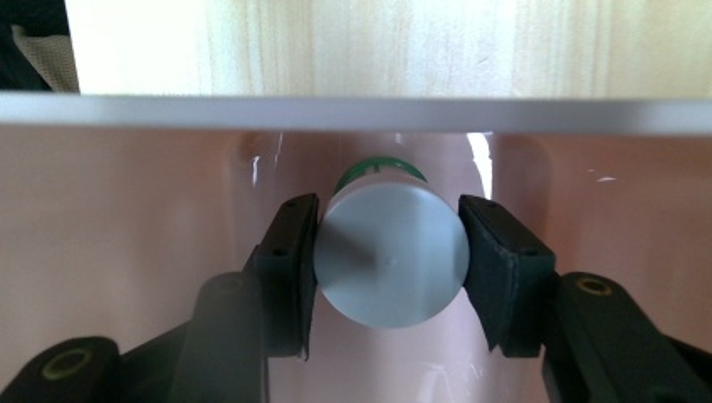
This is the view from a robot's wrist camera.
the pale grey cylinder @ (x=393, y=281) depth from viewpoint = 3.5 inches.
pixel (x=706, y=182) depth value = 5.9 inches.
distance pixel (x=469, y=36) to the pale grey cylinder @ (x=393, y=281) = 4.4 inches.
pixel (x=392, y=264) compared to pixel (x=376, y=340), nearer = Pixel (x=392, y=264).
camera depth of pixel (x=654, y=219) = 6.1 inches.
